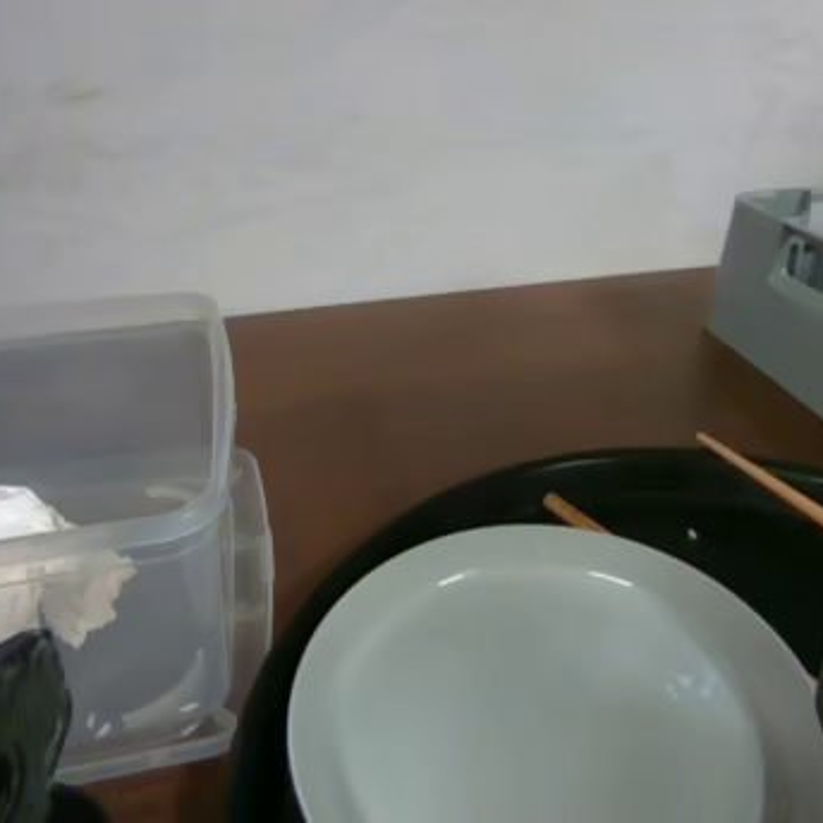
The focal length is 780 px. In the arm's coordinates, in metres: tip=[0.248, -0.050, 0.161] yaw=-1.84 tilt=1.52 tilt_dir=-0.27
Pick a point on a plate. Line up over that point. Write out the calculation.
Plate: pixel (541, 678)
Spot straight below the gripper: below the picture
Gap right in the picture ≈ 0.040 m
Gap up in the picture ≈ 0.146 m
Picture right, in the arm's axes = (cos(yaw), sin(yaw)) = (cos(-1.84), sin(-1.84)) = (-0.266, -0.964)
Picture up, in the arm's axes = (-sin(yaw), cos(yaw)) = (0.964, -0.266)
Move = gap right × picture right + gap up × picture up = 0.040 × (-0.266, -0.964) + 0.146 × (0.964, -0.266) = (0.130, -0.077) m
Target = tip + move = (0.248, -0.050) + (0.130, -0.077) = (0.378, -0.127) m
Length of the move = √(0.130² + (-0.077)²) = 0.151 m
Lined up before the move (within 0.02 m)? 0.151 ≥ 0.02, so no
